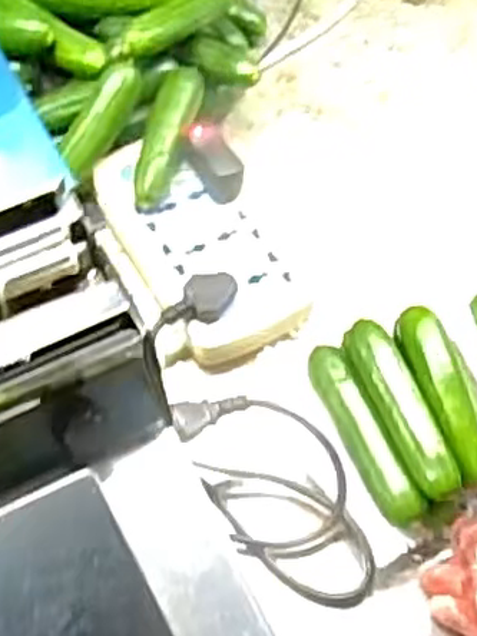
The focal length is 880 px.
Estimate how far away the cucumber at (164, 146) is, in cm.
64.8
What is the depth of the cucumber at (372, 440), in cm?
55.3
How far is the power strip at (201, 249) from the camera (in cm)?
63.4
